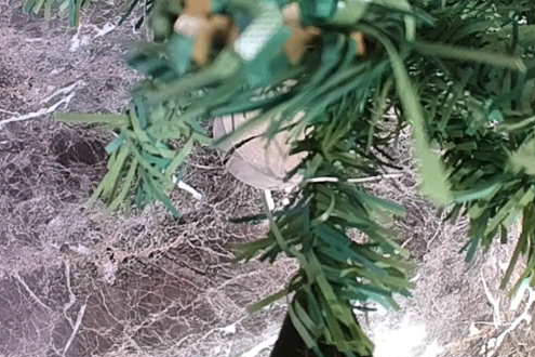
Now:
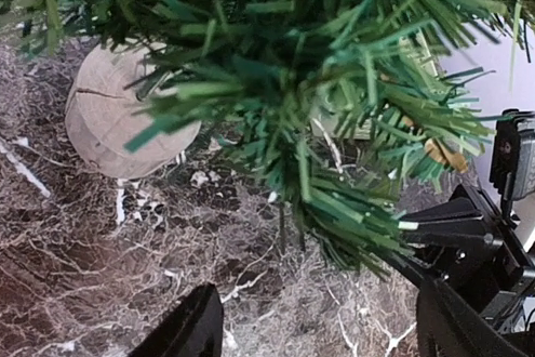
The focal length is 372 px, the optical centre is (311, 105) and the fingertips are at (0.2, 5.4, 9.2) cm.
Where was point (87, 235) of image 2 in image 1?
[240, 227]
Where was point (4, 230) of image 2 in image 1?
[163, 236]
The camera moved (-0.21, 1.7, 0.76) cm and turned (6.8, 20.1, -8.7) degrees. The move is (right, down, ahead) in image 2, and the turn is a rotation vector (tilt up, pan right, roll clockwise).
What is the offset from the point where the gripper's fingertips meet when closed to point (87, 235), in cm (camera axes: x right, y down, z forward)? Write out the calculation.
In image 1: (240, 227)
Lens distortion: too large to triangulate
Depth by eye ≈ 21.0 cm
Right of the camera ≈ -15.3 cm
Down from the camera ≈ 8.8 cm
From the fingertips = (right, down, depth) - fingertips = (-15.3, 8.8, 21.0) - (0.2, 5.4, 9.2) = (-15.5, 3.4, 11.8) cm
Between the fingers? no
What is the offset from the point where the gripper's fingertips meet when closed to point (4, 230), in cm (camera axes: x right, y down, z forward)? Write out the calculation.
In image 1: (163, 236)
Lens distortion: too large to triangulate
Depth by eye ≈ 16.9 cm
Right of the camera ≈ -19.4 cm
Down from the camera ≈ 7.9 cm
From the fingertips = (right, down, depth) - fingertips = (-19.4, 7.9, 16.9) - (0.2, 5.4, 9.2) = (-19.6, 2.5, 7.7) cm
Between the fingers? no
